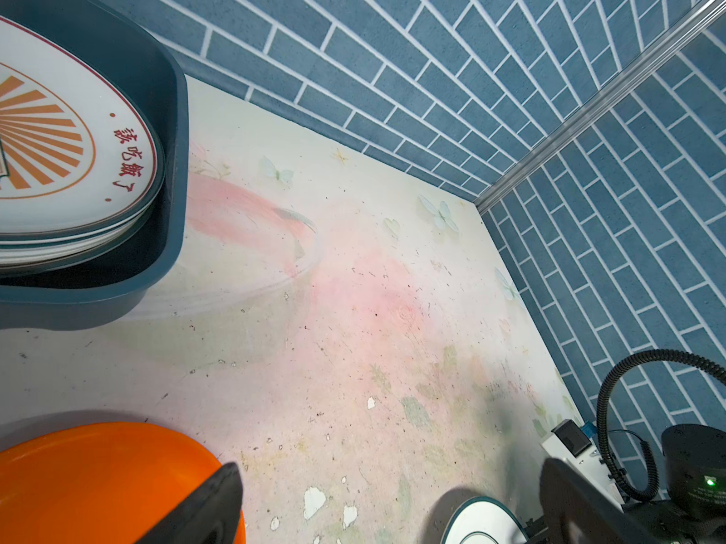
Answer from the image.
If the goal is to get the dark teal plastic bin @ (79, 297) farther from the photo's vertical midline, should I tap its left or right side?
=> right
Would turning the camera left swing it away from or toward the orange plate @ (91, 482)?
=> toward
